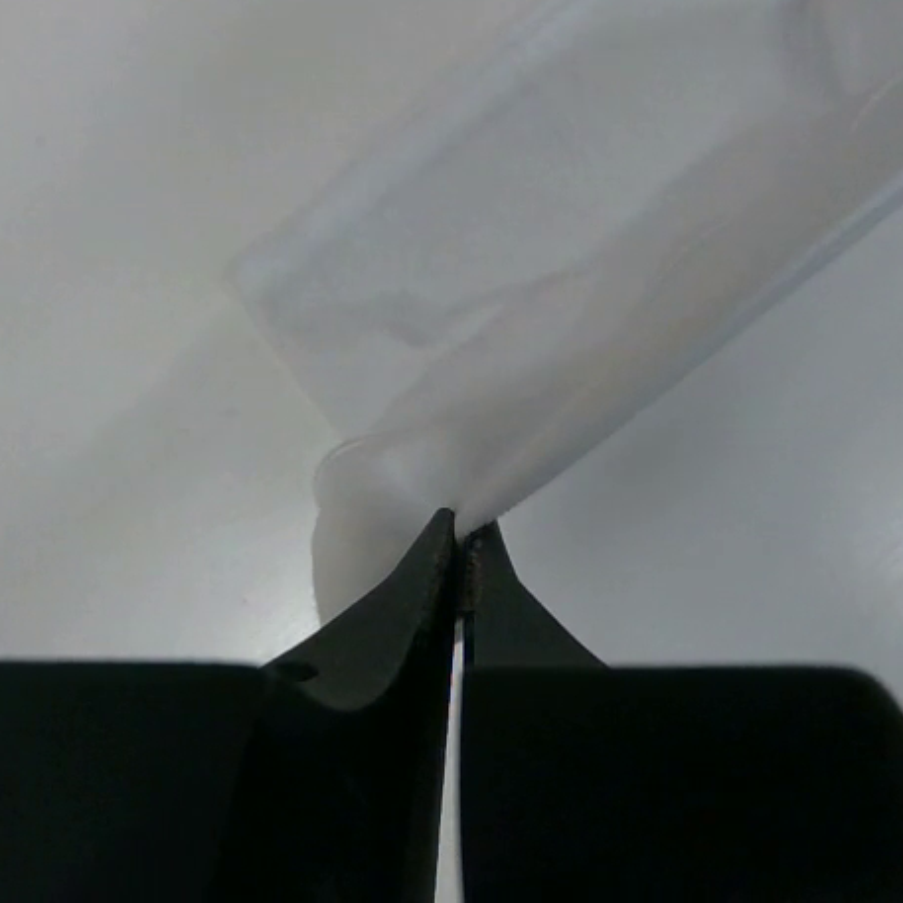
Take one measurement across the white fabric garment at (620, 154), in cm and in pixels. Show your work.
True span: about 17.9 cm
Edges: (518, 26), (750, 319)
Span in pixels = sqrt((750 - 518)^2 + (319 - 26)^2) = 374 px
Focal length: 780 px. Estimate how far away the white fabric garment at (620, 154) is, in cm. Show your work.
Depth = focal length * true span / span in pixels = 780 * 17.9 / 374 = 37.3 cm
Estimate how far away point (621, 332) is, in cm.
35.5
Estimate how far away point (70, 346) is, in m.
0.370
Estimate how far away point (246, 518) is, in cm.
36.3
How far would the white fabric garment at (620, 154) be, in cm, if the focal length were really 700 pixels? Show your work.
Depth = focal length * true span / span in pixels = 700 * 17.9 / 374 = 33.5 cm
